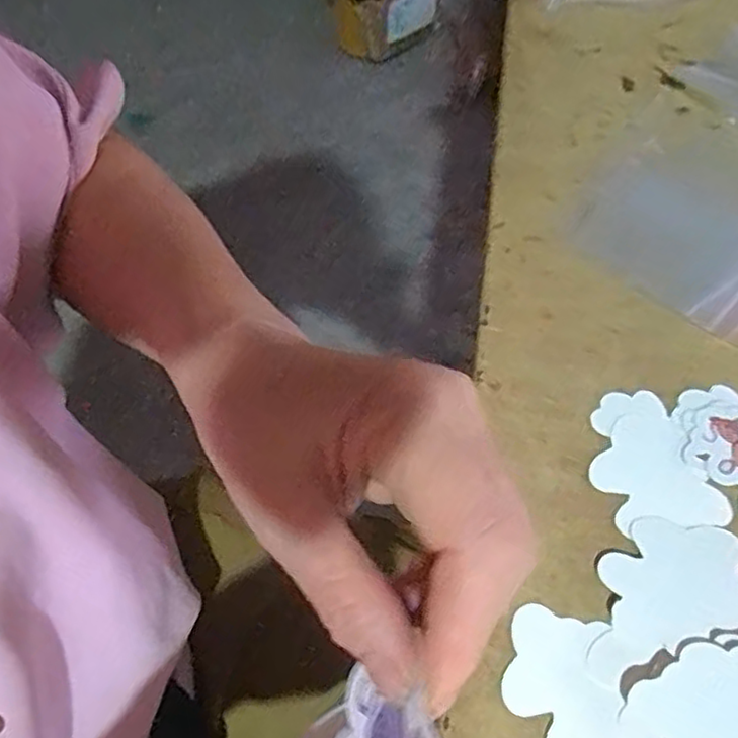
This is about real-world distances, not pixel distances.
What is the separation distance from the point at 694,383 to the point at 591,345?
0.162ft

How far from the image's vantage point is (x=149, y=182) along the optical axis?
341 millimetres

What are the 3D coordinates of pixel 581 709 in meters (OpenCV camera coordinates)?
(0.080, 0.130, 0.240)

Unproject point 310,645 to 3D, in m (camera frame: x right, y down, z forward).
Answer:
(-0.038, 0.176, 0.397)

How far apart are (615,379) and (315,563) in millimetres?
207

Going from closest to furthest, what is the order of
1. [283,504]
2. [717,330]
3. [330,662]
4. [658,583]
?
[283,504], [658,583], [717,330], [330,662]

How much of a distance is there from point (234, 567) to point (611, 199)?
30.2cm

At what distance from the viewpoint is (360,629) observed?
167 mm

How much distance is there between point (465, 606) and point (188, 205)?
0.25m

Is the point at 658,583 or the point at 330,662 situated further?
the point at 330,662

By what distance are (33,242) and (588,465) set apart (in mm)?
273

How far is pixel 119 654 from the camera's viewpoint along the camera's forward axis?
289mm

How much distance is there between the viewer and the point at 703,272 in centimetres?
36.2

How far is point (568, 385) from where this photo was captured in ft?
1.08

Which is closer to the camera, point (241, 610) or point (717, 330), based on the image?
point (717, 330)

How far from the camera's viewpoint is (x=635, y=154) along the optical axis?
0.42 metres

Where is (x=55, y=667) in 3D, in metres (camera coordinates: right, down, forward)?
(-0.134, 0.127, 0.259)

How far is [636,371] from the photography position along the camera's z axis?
33.1 cm

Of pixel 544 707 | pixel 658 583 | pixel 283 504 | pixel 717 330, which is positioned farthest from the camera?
pixel 717 330

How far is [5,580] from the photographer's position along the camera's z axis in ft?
0.78

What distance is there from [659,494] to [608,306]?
0.10 metres

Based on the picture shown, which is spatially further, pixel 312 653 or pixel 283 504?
pixel 312 653

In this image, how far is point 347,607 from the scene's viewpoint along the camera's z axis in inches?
6.62
